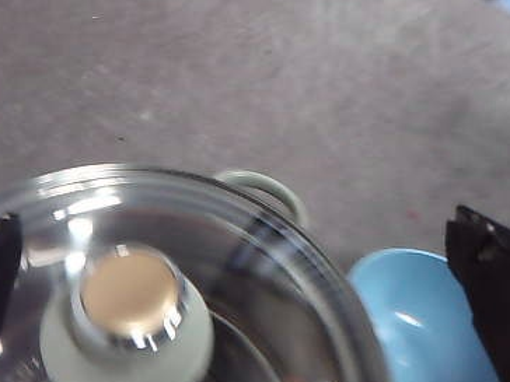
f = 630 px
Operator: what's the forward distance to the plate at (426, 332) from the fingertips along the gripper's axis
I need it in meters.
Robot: The approach depth from the fingertips to the plate at (426, 332) is about 0.262 meters.
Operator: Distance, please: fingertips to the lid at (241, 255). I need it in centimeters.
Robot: The lid at (241, 255) sits 24.7 centimeters from the gripper's fingertips.
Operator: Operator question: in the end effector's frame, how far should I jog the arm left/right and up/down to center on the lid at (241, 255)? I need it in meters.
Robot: To center the lid at (241, 255) on the tool axis, the gripper moves 0.003 meters right and 0.143 meters down.
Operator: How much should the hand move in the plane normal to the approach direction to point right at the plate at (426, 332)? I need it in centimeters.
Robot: In the end effector's frame, pointing the fingers straight at the plate at (426, 332) calls for a shift of 13.8 centimeters right and 24.9 centimeters down.
